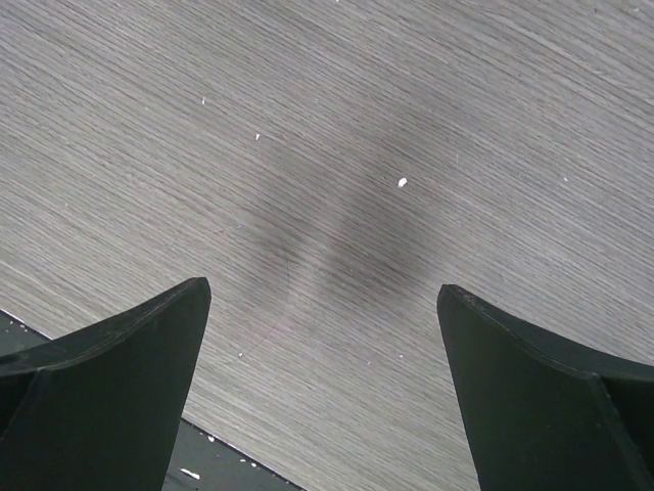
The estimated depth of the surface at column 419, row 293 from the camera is 21.8 cm.
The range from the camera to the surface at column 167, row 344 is 11.2 cm.
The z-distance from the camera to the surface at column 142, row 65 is 21.3 cm.
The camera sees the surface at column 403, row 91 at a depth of 20.2 cm.
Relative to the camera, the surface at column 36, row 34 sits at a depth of 21.5 cm.
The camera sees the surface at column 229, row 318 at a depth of 23.2 cm.
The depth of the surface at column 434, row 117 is 20.2 cm.
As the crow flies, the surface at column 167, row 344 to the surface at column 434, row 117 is 16.3 cm.
